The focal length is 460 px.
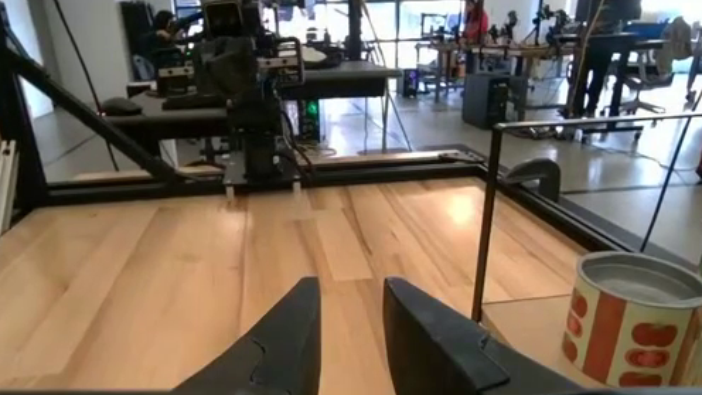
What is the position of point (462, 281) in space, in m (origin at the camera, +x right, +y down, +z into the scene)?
(0.112, 0.086, 0.475)

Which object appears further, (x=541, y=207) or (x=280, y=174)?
(x=280, y=174)

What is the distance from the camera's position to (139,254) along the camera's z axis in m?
0.531

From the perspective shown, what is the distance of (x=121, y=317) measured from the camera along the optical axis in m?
0.407

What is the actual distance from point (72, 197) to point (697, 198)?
3.826 meters

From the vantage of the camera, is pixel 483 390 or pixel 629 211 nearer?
pixel 483 390

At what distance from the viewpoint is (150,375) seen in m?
0.335

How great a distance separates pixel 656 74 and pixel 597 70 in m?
0.557

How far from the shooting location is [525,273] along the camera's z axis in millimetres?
492

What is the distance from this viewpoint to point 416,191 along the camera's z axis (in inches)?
29.00

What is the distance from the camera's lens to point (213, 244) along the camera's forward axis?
0.557m

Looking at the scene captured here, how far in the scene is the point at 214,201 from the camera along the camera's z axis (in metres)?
0.700

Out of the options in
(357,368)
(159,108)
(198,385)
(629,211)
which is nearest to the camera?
(198,385)

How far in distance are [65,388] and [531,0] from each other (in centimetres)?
551.3

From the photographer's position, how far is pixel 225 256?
0.524 m

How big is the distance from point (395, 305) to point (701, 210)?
3749mm

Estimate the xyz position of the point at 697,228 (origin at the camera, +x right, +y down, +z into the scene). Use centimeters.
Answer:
(203.1, 18.8, 284.4)

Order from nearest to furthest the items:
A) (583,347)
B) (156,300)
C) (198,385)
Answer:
(198,385), (583,347), (156,300)

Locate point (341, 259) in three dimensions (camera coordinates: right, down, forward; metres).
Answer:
(-0.011, 0.071, 0.521)

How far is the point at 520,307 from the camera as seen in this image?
0.354 m

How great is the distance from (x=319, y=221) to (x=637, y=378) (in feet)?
1.374

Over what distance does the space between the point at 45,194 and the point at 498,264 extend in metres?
0.674
